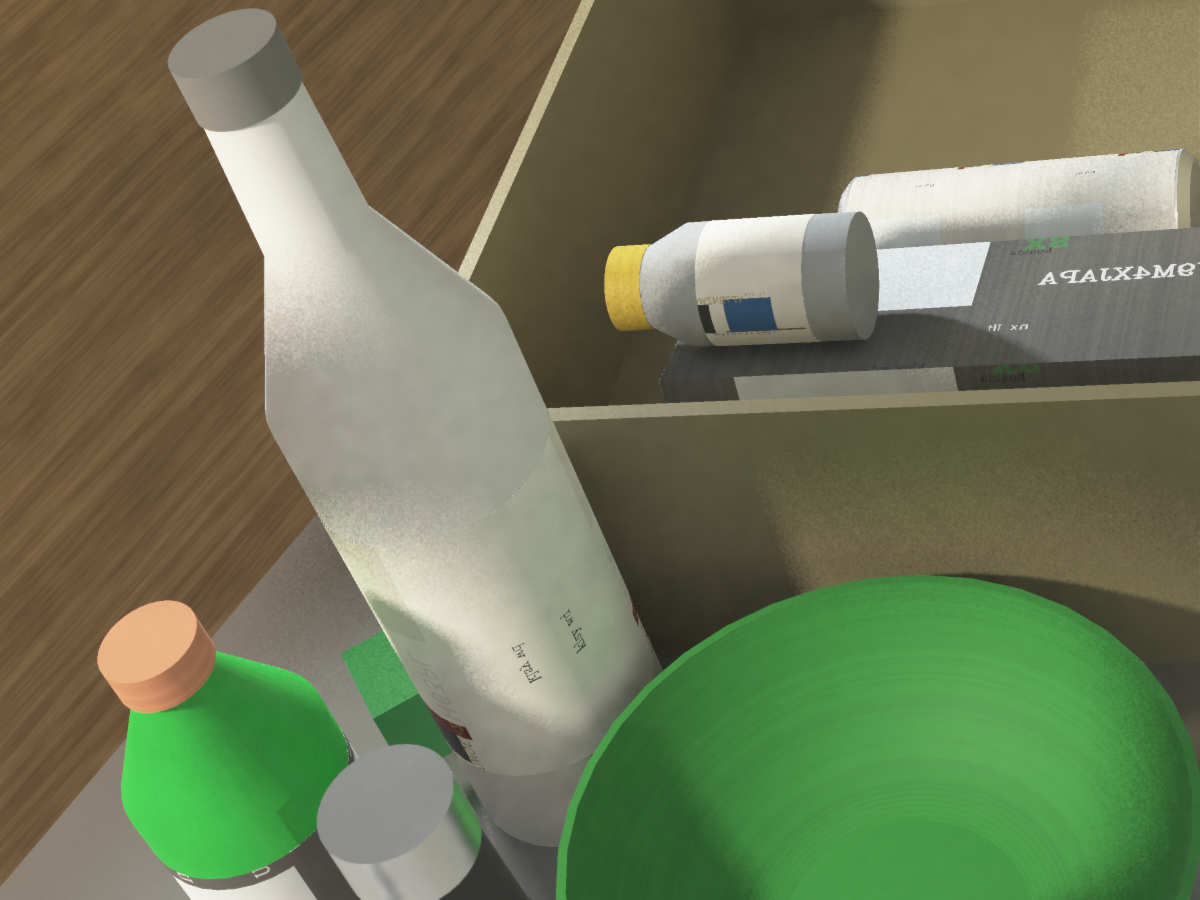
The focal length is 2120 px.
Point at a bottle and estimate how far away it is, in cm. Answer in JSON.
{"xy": [223, 761], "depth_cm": 59.6}
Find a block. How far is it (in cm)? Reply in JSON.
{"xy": [392, 695], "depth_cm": 73.8}
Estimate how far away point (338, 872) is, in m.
0.626
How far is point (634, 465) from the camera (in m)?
0.687
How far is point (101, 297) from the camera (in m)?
1.023
